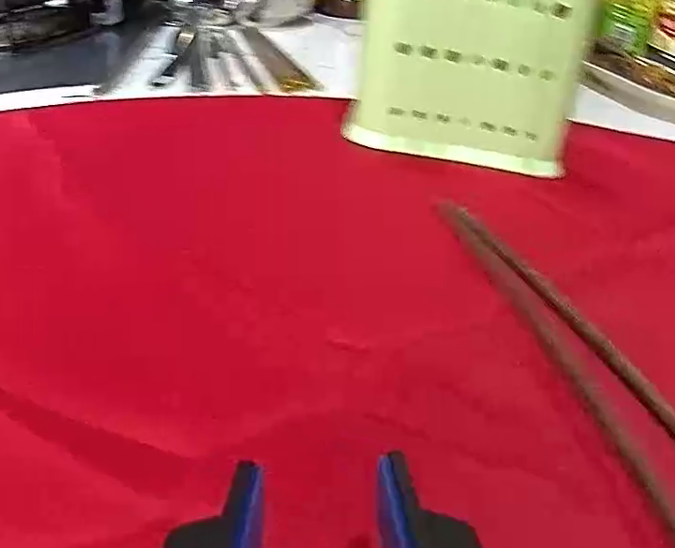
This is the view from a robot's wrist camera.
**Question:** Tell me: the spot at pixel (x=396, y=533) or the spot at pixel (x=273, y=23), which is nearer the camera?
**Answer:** spot at pixel (x=396, y=533)

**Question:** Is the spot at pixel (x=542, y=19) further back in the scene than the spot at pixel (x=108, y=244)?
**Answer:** Yes.

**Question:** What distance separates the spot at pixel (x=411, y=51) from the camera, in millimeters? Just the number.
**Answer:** 320

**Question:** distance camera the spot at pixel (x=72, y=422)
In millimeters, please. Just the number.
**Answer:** 169

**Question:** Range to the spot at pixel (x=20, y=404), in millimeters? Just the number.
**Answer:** 171

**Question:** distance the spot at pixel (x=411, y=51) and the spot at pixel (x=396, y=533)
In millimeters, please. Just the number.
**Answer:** 289

